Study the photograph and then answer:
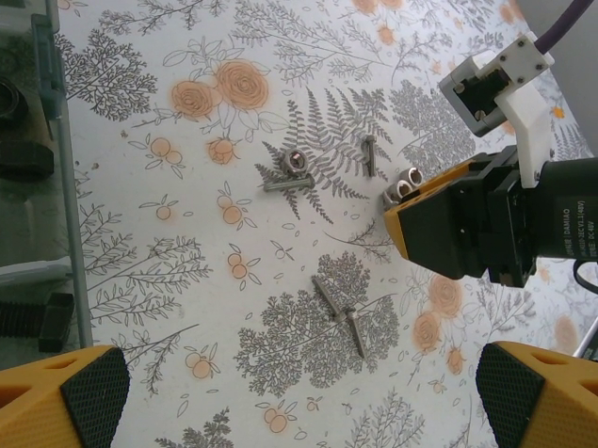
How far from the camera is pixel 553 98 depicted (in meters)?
0.503

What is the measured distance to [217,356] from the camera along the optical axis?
218 millimetres

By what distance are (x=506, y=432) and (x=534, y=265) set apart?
162 millimetres

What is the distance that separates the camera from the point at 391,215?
0.838 feet

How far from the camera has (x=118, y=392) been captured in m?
0.090

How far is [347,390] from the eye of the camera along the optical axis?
254 mm

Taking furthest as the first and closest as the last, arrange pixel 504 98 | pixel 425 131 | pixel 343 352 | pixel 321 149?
pixel 425 131 → pixel 321 149 → pixel 343 352 → pixel 504 98

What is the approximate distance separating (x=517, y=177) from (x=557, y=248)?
0.045 metres

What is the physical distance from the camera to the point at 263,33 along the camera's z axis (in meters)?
0.288

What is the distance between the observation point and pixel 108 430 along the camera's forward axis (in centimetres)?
8.6

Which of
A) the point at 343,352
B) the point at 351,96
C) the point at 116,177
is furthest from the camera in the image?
the point at 351,96

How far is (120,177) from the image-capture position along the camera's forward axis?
21.4 cm

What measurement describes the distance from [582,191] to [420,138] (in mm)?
176

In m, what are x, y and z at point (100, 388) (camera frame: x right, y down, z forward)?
(-0.045, 0.037, 0.082)

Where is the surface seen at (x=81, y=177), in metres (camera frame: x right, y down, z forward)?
(-0.122, -0.026, 0.204)

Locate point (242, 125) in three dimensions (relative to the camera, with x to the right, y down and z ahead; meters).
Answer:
(-0.040, -0.069, 0.261)

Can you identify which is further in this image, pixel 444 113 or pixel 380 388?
pixel 444 113

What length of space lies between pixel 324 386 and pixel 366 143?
0.632ft

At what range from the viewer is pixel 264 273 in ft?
0.801

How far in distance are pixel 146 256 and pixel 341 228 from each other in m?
0.140

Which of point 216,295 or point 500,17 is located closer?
point 216,295

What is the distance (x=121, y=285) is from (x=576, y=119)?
2.018 ft

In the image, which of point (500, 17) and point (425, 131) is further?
point (500, 17)
